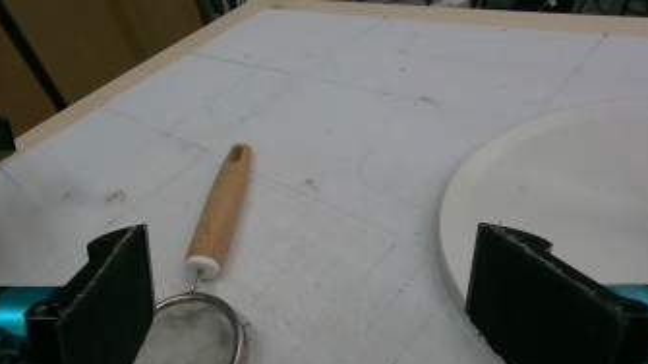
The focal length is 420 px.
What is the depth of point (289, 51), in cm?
45.1
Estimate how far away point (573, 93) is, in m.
0.286
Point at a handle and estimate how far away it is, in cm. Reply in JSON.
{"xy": [223, 206], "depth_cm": 27.0}
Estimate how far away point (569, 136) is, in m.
0.241
